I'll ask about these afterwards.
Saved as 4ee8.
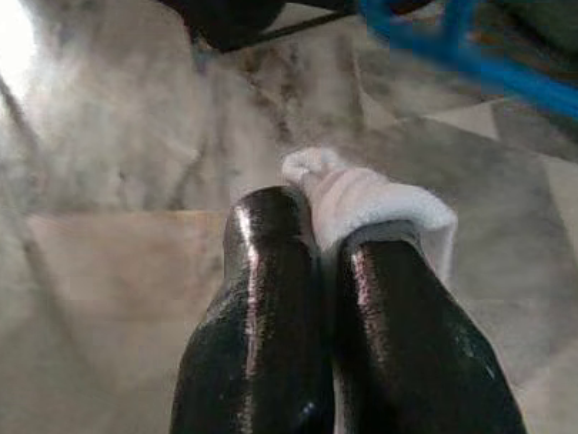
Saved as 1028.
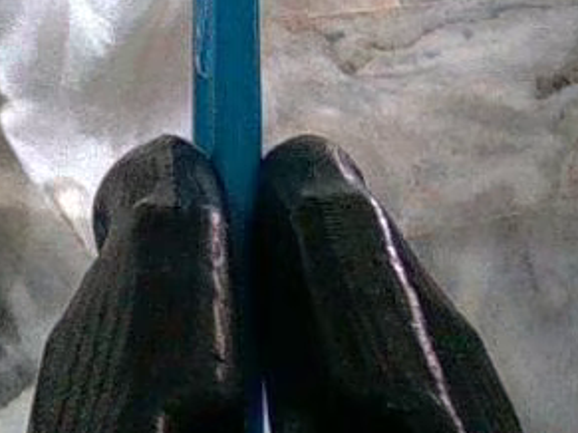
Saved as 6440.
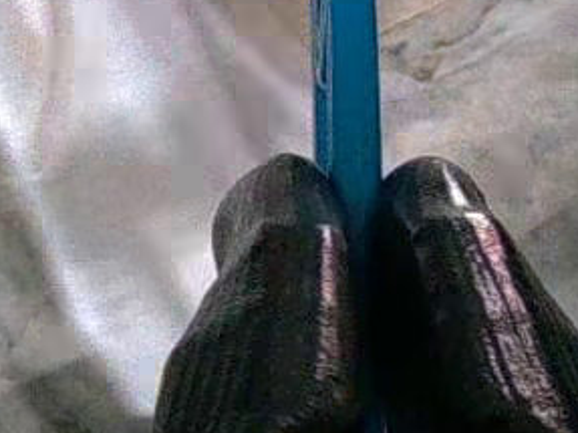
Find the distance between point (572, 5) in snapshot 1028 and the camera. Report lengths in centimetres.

About 109.6 centimetres.

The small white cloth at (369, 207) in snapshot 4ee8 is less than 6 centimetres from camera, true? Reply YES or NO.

NO.

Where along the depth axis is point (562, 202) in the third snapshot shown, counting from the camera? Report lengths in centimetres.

About 87.0 centimetres.

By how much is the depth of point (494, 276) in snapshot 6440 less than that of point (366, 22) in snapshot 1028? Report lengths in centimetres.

93.0 centimetres.

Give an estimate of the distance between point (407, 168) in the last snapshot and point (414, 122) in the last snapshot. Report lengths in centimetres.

About 83.0 centimetres.

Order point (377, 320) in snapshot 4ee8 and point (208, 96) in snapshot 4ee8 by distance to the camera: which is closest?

Point (377, 320) in snapshot 4ee8.

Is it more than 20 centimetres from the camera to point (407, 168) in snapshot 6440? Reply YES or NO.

NO.

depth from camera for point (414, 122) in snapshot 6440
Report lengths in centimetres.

About 90.2 centimetres.

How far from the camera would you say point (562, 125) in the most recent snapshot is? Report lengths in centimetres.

About 90.5 centimetres.

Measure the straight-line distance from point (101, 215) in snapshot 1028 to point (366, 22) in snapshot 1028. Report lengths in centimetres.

About 95.5 centimetres.

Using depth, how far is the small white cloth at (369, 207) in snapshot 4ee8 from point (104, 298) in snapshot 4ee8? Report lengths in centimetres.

About 82.8 centimetres.

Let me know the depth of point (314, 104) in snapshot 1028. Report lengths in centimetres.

About 94.9 centimetres.

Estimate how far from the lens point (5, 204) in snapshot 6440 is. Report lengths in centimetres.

About 83.7 centimetres.

